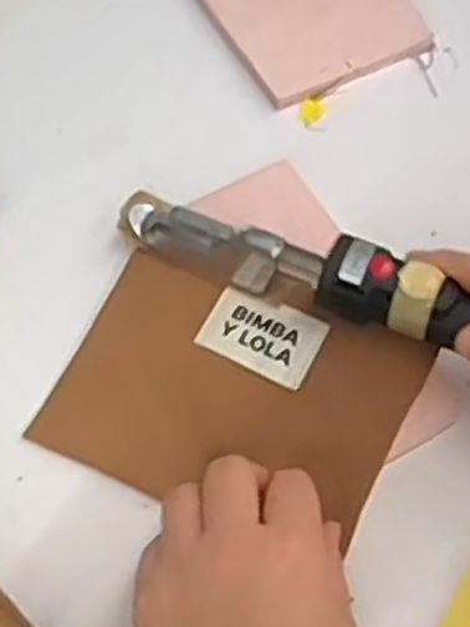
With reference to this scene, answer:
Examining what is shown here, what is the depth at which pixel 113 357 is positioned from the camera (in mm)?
439

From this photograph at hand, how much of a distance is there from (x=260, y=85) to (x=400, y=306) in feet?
0.62

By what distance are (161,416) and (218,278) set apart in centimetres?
8.2

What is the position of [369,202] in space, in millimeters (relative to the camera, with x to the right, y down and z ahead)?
(75, -61, 482)

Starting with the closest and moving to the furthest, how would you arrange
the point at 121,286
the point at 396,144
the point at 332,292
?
the point at 332,292
the point at 121,286
the point at 396,144

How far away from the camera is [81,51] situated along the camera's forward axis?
540mm

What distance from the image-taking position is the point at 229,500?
1.115ft

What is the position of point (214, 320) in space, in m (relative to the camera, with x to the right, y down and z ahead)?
(-0.010, 0.004, 0.442)

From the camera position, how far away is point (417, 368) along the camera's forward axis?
41.4cm

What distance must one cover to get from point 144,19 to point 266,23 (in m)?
0.08

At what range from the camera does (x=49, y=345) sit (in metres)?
0.46

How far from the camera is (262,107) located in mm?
513

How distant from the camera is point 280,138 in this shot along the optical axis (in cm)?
50.0

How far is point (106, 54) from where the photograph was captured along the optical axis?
1.751 ft

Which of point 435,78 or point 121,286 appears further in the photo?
point 435,78

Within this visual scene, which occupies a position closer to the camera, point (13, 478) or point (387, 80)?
point (13, 478)

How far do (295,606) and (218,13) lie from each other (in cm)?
37.8

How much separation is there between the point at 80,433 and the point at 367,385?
0.471 ft

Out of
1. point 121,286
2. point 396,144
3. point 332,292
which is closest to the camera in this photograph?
point 332,292

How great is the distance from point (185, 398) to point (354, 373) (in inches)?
3.34

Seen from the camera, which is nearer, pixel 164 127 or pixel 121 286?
pixel 121 286

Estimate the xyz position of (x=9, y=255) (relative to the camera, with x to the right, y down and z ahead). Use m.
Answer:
(-0.123, -0.031, 0.471)

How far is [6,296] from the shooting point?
46.3 centimetres
